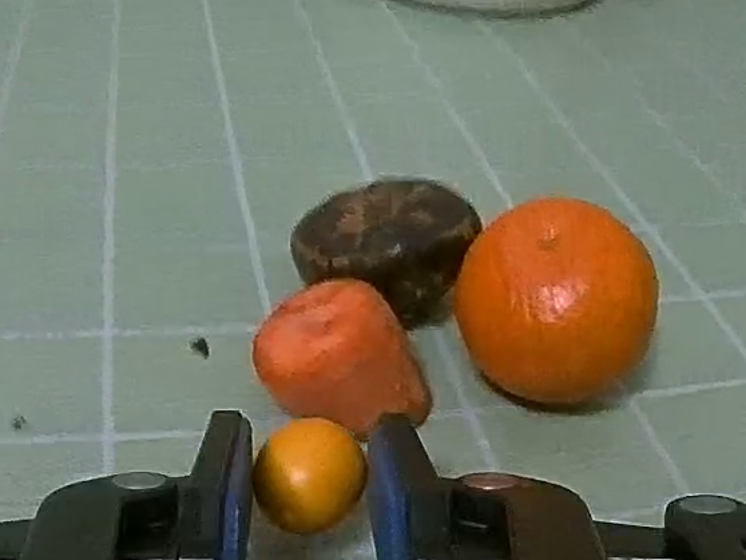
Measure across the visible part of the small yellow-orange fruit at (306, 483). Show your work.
Actual size ≈ 1.7 cm
Edges: (291, 532), (328, 420)
Apparent size = √((328 − 291)² + (532 − 420)²) = 118 px
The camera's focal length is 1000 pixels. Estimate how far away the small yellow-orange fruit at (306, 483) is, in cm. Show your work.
Distance from the camera = focal length × actual size / apparent size = 1000 × 1.7 / 118 = 14.4 cm
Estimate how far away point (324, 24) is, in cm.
40.1
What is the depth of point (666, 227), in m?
0.28
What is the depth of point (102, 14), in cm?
39.9
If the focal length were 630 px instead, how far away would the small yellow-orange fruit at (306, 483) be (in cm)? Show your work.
Distance from the camera = focal length × actual size / apparent size = 630 × 1.7 / 118 = 9.1 cm
